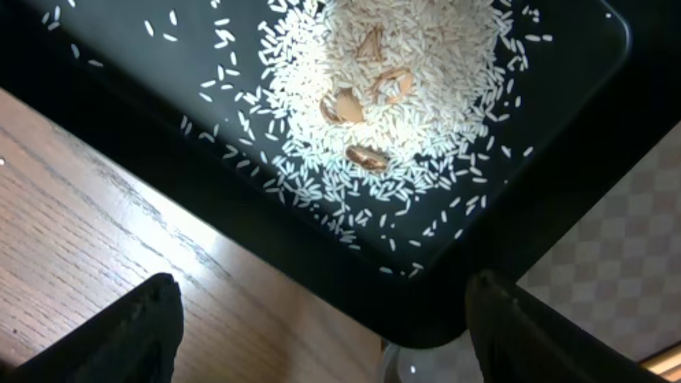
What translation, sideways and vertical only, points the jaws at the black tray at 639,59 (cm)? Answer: right by 14.4, up by 1.6
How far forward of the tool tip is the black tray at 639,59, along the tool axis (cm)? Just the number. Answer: 12.5
